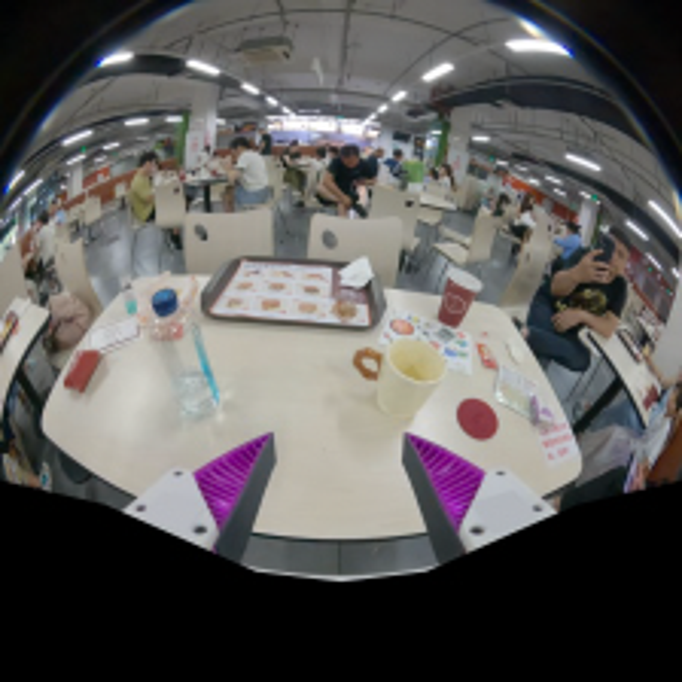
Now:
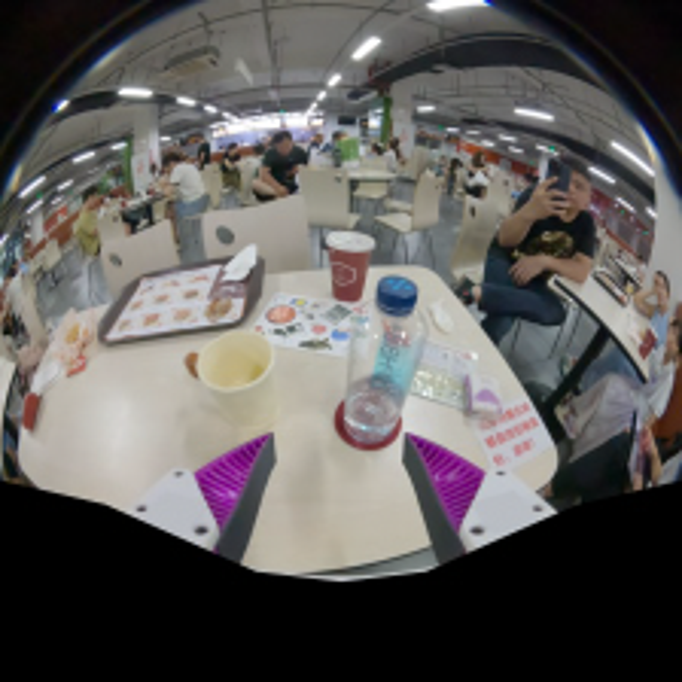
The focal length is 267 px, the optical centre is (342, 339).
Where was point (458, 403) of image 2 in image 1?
[527, 414]
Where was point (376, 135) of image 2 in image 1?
[430, 157]
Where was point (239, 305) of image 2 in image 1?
[364, 311]
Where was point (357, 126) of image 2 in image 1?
[411, 144]
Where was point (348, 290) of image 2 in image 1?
[454, 317]
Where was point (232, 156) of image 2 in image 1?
[293, 154]
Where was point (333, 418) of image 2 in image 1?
[455, 414]
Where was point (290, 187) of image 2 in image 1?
[354, 198]
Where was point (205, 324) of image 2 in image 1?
[336, 322]
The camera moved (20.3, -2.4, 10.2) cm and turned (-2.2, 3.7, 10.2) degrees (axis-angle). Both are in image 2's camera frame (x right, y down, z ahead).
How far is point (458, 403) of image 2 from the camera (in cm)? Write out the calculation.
Match in image 1: (527, 414)
Lens distortion: too large to triangulate
Depth ≈ 36.2 cm
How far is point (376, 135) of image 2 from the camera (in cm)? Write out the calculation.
Match in image 1: (430, 157)
Lens distortion: too large to triangulate
Depth ≈ 513.4 cm
